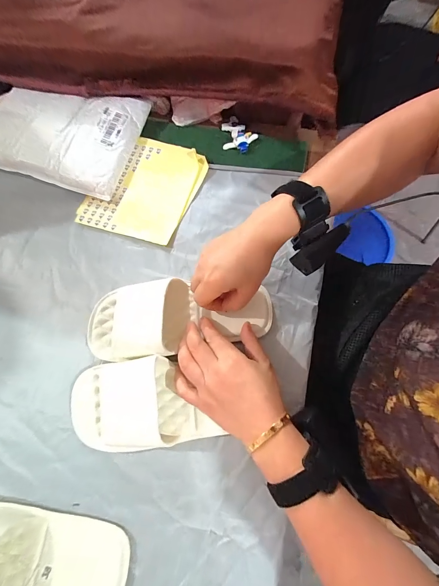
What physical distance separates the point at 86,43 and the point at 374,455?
28.10 inches

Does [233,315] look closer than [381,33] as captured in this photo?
Yes

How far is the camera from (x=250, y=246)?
28.3 cm

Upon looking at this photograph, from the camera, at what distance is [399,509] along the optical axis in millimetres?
333

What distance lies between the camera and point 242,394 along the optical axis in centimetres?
27.7

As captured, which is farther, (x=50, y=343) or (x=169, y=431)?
(x=50, y=343)

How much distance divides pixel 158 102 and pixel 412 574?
0.674 m

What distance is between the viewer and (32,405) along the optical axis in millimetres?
340

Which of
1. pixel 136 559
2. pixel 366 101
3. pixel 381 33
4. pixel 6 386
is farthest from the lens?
pixel 366 101

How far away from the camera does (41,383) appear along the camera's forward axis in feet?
1.141

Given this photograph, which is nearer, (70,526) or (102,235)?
(70,526)

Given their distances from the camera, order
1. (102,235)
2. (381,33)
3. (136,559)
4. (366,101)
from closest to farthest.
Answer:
1. (136,559)
2. (102,235)
3. (381,33)
4. (366,101)

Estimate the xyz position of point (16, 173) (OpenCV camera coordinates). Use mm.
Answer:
(-339, -199, 452)

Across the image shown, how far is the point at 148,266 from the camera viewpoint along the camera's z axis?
0.394m

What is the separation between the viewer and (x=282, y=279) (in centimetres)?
37.9

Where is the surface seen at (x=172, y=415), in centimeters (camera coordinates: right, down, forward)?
(-5.5, 14.4, 32.0)

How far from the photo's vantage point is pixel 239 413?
0.279m

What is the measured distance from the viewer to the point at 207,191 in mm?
430

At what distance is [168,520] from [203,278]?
0.268m

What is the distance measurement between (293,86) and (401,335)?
36.8cm

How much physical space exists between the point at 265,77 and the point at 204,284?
1.104ft

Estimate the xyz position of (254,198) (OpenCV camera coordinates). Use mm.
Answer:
(55, -148, 425)

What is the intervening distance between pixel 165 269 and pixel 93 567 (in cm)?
34.3
